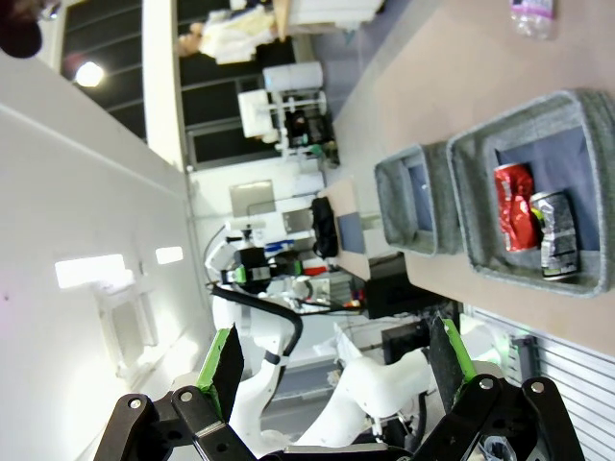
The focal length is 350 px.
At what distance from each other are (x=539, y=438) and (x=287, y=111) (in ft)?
16.77

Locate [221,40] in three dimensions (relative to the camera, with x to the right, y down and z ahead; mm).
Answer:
(-809, -1921, 2991)

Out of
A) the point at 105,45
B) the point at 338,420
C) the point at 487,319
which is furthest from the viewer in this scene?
the point at 105,45

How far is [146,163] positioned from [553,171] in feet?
14.26

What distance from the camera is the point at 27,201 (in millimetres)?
1664

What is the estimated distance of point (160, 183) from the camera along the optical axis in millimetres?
4406

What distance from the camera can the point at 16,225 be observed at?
5.033 ft

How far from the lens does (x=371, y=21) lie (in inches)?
102.99

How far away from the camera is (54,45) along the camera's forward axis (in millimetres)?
4606

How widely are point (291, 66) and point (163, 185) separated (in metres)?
2.36

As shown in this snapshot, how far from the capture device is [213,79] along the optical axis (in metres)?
5.60

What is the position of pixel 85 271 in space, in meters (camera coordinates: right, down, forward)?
(-1.606, 0.236, 2.231)

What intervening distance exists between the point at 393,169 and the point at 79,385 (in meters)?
2.19

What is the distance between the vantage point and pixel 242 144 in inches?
222.77

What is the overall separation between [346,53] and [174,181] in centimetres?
312.3

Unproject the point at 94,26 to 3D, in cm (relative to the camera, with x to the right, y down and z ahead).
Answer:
(-413.8, -418.4, 514.7)

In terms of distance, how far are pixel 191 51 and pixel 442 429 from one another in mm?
4016

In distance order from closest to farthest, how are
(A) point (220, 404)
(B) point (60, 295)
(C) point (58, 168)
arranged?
(A) point (220, 404) < (B) point (60, 295) < (C) point (58, 168)

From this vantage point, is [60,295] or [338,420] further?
[60,295]

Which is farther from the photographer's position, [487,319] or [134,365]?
[134,365]

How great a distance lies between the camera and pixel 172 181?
4.92m

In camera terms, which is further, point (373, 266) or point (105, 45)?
point (105, 45)

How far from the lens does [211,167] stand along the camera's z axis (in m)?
5.63
